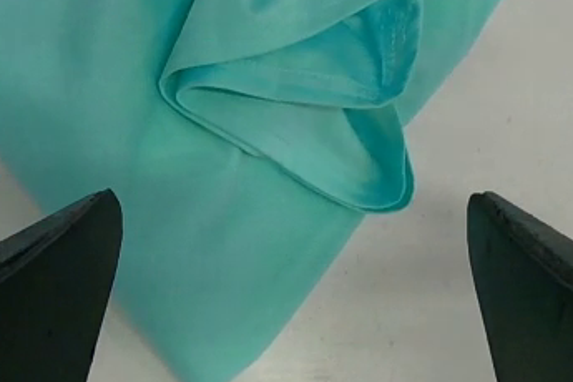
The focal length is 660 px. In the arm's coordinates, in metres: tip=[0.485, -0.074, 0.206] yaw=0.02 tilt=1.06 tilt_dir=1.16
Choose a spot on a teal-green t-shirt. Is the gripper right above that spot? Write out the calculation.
Teal-green t-shirt: at (123, 53)
Spot straight below the gripper: (73, 172)
Offset right in the image ≈ 0.016 m
Offset up in the image ≈ 0.054 m
Image right, in the arm's axes = (cos(yaw), sin(yaw)) = (cos(0.02), sin(0.02)) = (1.000, 0.020)
Image up, in the arm's axes = (-sin(yaw), cos(yaw)) = (-0.020, 1.000)
Move = offset right × image right + offset up × image up = 0.016 × (1.000, 0.020) + 0.054 × (-0.020, 1.000) = (0.015, 0.054) m
Target = tip + move = (0.485, -0.074) + (0.015, 0.054) = (0.500, -0.020) m
Length of the move = √(0.015² + 0.054²) = 0.056 m
Lined up (within 0.02 m)? 0.056 ≥ 0.02, so no
